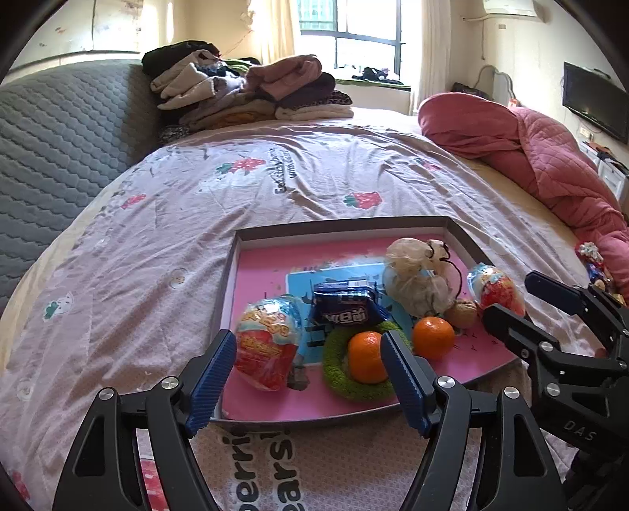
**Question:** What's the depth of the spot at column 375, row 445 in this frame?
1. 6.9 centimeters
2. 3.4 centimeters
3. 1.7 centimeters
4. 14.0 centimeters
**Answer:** 4.

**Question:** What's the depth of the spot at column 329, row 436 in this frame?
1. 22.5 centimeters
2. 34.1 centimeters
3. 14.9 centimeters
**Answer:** 3.

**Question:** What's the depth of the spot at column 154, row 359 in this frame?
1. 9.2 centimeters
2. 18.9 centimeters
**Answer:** 2.

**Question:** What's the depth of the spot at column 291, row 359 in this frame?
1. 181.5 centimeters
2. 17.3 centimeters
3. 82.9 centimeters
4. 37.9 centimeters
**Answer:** 2.

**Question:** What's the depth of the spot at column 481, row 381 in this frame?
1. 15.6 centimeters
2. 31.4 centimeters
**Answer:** 1.

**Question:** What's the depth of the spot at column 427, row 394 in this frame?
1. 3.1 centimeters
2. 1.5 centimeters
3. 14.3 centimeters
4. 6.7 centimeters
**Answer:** 4.

